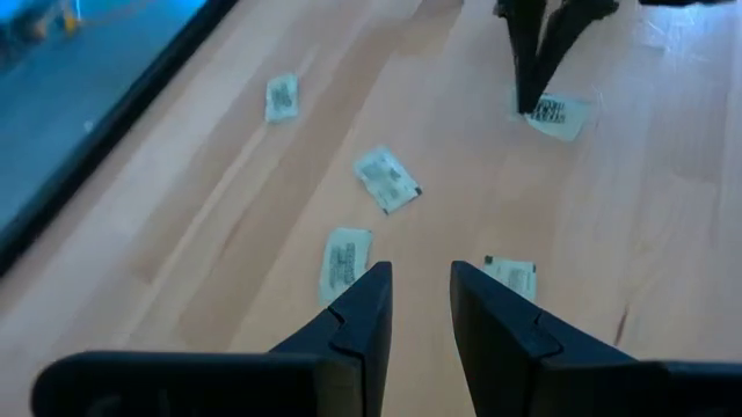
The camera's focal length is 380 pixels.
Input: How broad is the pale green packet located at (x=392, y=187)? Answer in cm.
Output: 3 centimetres
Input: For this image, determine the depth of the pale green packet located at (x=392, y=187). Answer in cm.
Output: 31 centimetres
